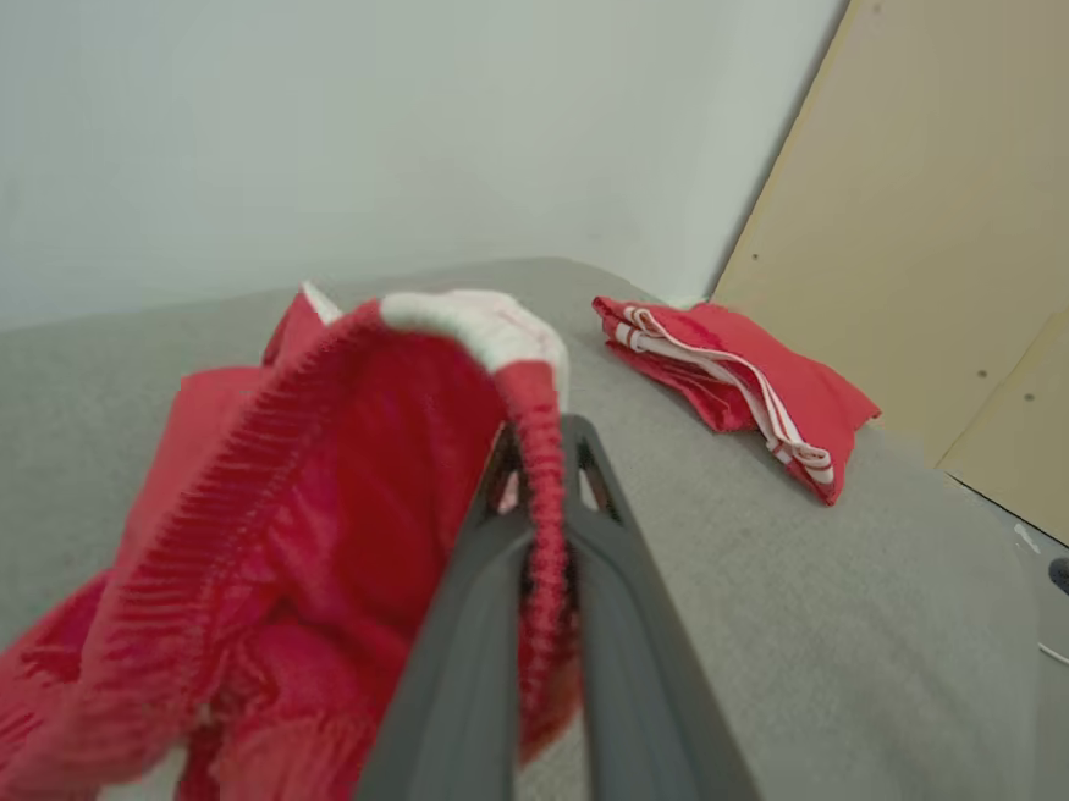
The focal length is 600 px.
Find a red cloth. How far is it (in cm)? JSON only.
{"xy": [704, 351], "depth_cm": 39.6}
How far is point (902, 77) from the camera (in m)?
1.11
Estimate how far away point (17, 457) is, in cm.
22.9
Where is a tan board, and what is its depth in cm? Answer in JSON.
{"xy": [926, 109], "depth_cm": 108.6}
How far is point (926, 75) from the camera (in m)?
1.07
